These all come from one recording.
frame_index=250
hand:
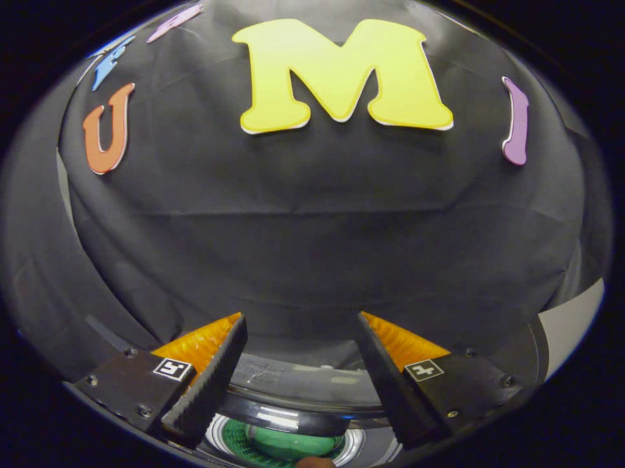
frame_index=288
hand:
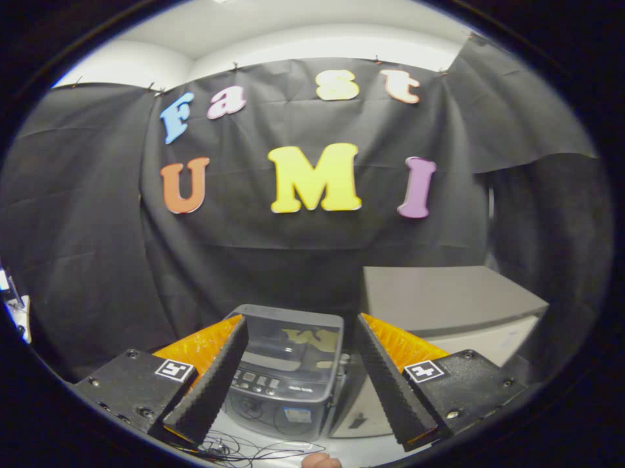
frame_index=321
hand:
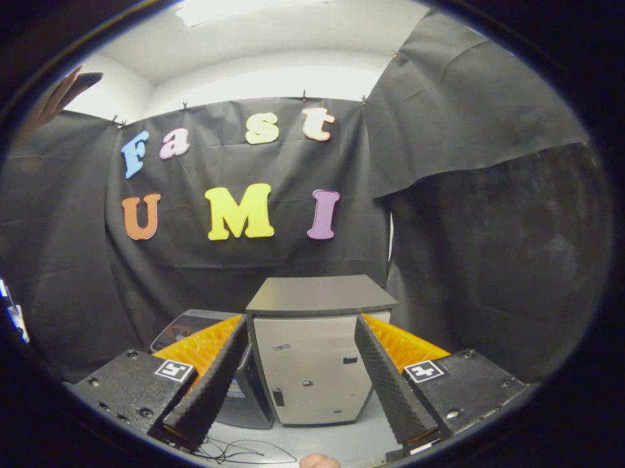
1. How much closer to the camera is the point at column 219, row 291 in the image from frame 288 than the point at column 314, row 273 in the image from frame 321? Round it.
0.31 m.
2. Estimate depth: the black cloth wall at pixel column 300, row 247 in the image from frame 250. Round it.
0.36 m.
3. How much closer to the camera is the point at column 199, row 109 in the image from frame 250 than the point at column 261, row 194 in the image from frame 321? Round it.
0.84 m.
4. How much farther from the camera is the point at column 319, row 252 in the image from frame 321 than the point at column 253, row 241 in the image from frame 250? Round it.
0.79 m.
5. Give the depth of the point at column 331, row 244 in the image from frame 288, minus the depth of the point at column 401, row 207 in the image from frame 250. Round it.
0.47 m.
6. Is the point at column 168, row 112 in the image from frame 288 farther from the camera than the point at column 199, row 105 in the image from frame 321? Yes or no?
No.
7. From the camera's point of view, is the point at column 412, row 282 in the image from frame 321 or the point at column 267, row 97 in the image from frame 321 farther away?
The point at column 267, row 97 in the image from frame 321.
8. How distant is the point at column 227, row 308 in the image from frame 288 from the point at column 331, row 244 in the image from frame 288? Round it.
0.57 m.
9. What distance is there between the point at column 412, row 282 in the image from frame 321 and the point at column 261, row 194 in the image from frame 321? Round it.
0.92 m.
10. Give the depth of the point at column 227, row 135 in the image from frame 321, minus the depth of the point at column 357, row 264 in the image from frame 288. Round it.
0.26 m.
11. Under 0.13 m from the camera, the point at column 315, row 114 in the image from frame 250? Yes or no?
No.
